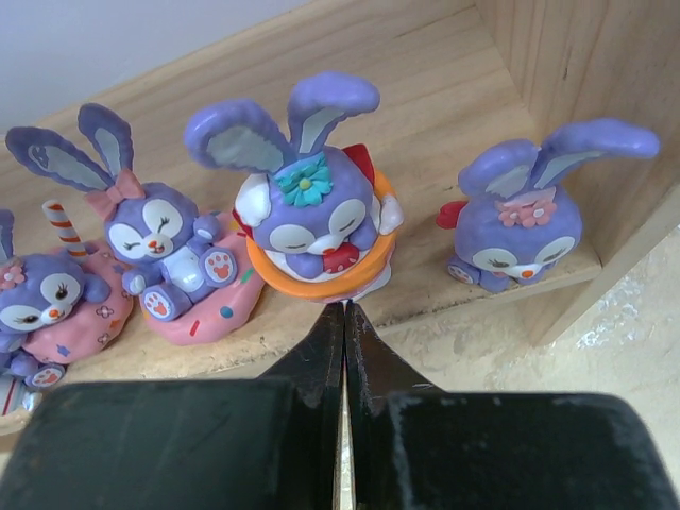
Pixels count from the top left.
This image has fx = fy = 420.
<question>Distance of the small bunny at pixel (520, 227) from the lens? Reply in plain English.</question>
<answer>From where the picture was taken, the small bunny at pixel (520, 227) is about 0.111 m away.</answer>
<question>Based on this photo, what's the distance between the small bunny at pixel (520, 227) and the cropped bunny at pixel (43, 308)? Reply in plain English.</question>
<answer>The vector from the small bunny at pixel (520, 227) to the cropped bunny at pixel (43, 308) has a length of 0.178 m.</answer>
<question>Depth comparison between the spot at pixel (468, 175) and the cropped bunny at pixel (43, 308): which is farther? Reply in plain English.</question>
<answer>Seen from the camera, of the spot at pixel (468, 175) and the cropped bunny at pixel (43, 308) the further one is the cropped bunny at pixel (43, 308).</answer>
